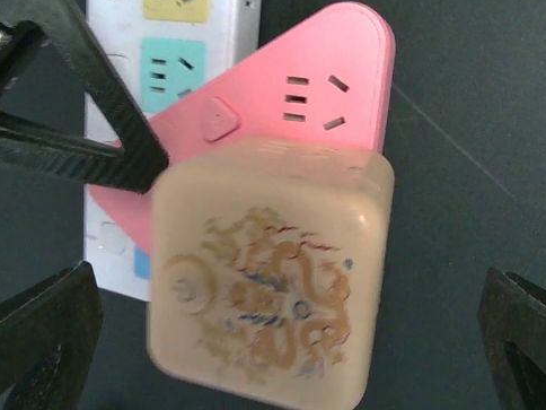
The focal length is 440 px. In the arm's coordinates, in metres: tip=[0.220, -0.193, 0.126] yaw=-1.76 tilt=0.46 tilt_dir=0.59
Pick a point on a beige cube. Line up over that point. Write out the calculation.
Beige cube: at (270, 280)
Spot straight below the gripper: (297, 286)
Error right in the picture ≈ -0.006 m
Error up in the picture ≈ 0.001 m
Picture right, in the arm's axes = (cos(yaw), sin(yaw)) = (cos(-1.76), sin(-1.76)) = (-0.188, -0.982)
Picture up, in the arm's axes = (-sin(yaw), cos(yaw)) = (0.982, -0.188)
Move = error right × picture right + error up × picture up = -0.006 × (-0.188, -0.982) + 0.001 × (0.982, -0.188) = (0.002, 0.006) m
New position = tip + move = (0.220, -0.193) + (0.002, 0.006) = (0.222, -0.187) m
Distance to move = √(0.002² + 0.006²) = 0.006 m
Lined up to begin with (within 0.02 m)? 0.006 < 0.02, so yes
